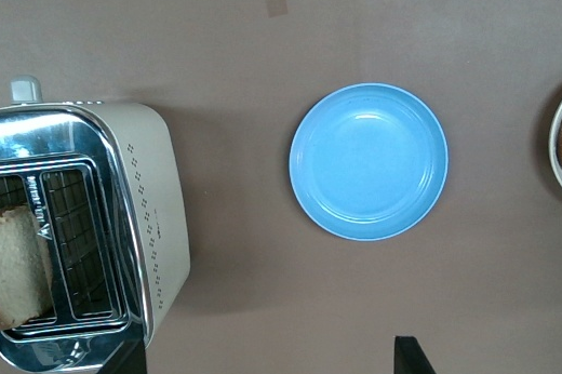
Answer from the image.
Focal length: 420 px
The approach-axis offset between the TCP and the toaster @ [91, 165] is 7.7 inches.
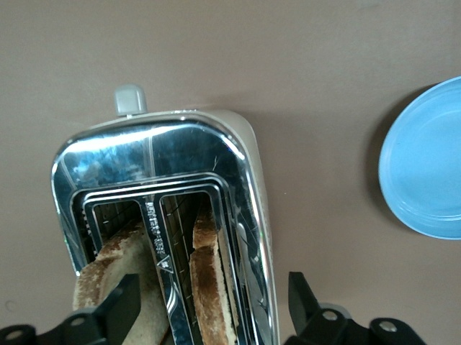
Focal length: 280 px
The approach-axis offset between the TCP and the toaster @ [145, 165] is 1.3 inches.
